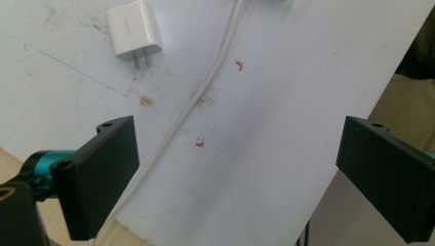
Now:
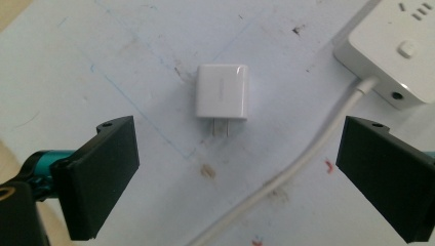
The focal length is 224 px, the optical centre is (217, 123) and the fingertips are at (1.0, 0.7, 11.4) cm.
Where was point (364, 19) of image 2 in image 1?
out of view
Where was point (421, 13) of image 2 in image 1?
out of view
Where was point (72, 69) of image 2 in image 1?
[8, 53]
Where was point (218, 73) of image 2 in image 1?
[121, 14]
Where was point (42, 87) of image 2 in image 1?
out of view
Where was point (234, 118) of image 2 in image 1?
[146, 47]
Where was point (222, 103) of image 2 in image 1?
[132, 37]
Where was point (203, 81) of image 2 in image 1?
[112, 25]
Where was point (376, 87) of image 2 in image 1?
out of view
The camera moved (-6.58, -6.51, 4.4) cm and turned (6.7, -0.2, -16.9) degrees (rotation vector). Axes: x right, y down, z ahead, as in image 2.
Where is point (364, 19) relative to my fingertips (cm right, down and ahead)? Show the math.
Same point in image 1: out of view, so can't triangulate
Estimated depth ≈ 18.9 cm
Right of the camera ≈ 12.6 cm
Down from the camera ≈ -8.8 cm
Offset = (right, down, depth) - fingertips = (12.6, -8.8, 18.9) - (1.0, 0.7, 11.4) = (11.6, -9.5, 7.5) cm
If I closed now, would that point be between the fingertips? no
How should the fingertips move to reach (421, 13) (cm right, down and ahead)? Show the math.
Same point in image 1: out of view, so can't triangulate
Estimated depth ≈ 18.6 cm
Right of the camera = (x - centre x) * depth / focal length = (421 - 217) * 18.6 / 224 = 16.9 cm
Down from the camera = (y - centre y) * depth / focal length = (13 - 123) * 18.6 / 224 = -9.1 cm
Offset = (right, down, depth) - fingertips = (16.9, -9.1, 18.6) - (1.0, 0.7, 11.4) = (15.9, -9.8, 7.2) cm
If I closed now, would that point be between the fingertips? no
